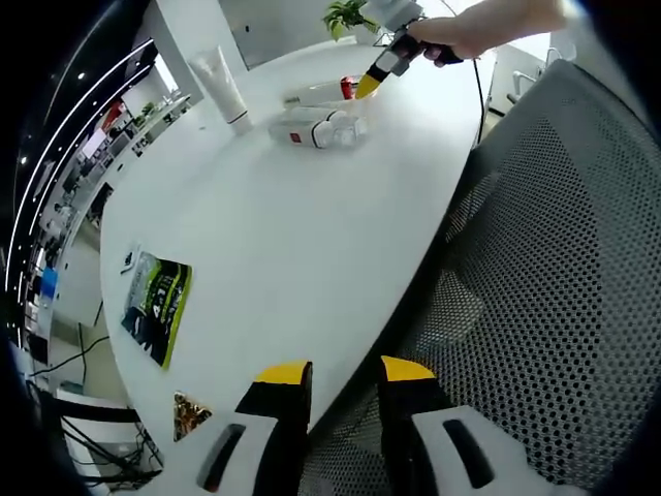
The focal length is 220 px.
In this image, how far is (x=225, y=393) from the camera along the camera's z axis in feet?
0.441

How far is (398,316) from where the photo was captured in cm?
14.6

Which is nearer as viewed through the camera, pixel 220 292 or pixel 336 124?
pixel 220 292

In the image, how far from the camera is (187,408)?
0.424 ft

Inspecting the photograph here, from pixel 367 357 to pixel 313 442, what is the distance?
0.078 metres

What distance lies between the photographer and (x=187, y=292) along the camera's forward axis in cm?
18.2

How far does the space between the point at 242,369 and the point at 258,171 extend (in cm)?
22.1

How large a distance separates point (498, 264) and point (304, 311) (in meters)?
0.143

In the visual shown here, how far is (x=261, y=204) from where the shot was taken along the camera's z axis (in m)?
0.212

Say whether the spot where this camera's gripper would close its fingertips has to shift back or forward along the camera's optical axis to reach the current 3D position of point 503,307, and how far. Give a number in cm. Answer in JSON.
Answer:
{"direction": "back", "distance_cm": 2.3}

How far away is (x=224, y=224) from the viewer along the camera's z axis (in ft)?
0.693

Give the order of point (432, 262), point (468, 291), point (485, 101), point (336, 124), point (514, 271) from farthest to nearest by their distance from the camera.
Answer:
point (485, 101), point (336, 124), point (432, 262), point (468, 291), point (514, 271)

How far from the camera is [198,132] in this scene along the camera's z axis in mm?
397

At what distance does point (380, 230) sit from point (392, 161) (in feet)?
0.291

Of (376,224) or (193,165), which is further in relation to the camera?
(193,165)

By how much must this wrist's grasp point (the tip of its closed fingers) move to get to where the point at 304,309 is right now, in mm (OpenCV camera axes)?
(-24, -15, 31)

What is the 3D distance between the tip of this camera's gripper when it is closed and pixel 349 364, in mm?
22

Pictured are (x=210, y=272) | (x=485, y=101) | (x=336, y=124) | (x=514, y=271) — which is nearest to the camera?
(x=514, y=271)

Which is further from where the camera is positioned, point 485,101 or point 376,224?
point 485,101

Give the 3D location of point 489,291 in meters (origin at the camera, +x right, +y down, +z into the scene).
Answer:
(0.097, 0.020, 0.118)

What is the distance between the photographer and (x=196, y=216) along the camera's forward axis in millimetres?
231

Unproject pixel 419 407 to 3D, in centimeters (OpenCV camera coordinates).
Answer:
(3.0, 5.5, 6.5)

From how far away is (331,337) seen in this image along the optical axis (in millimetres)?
143

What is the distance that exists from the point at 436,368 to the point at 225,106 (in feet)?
1.410

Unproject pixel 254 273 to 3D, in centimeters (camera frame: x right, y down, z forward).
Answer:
(-7.4, 1.1, 17.7)

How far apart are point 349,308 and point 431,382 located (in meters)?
0.081

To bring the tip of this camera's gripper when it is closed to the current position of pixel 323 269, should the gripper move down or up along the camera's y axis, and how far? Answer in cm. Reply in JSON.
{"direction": "up", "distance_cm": 4.4}
